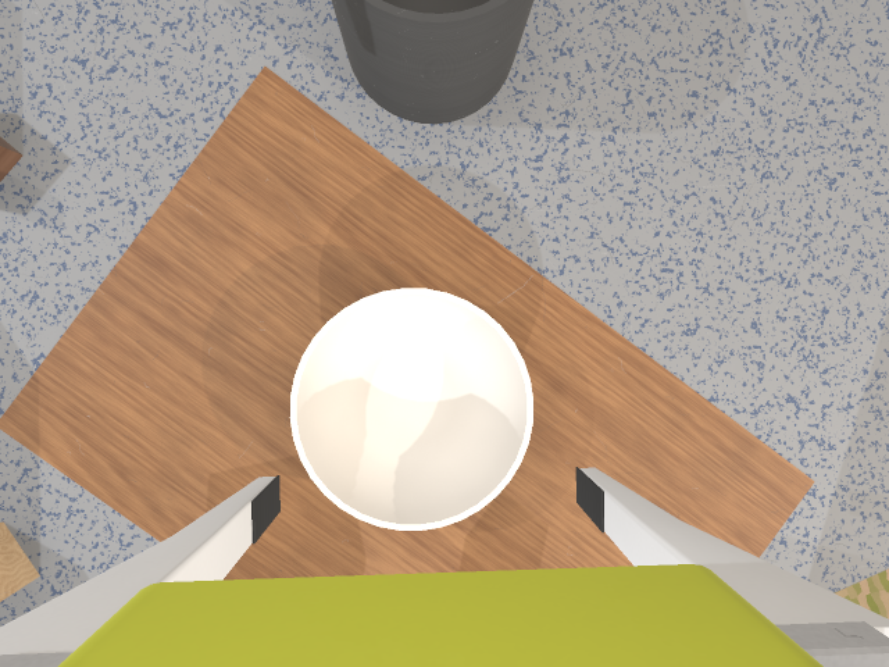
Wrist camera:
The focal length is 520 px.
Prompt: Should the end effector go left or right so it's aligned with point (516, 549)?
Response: Right

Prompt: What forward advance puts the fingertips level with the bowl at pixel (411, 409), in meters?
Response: 0.124 m

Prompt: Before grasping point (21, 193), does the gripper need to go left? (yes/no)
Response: Yes

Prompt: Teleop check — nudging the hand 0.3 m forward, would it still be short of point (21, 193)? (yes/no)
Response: No

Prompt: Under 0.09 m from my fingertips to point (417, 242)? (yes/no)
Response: No

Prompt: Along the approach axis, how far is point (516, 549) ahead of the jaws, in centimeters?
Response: 12.9 cm

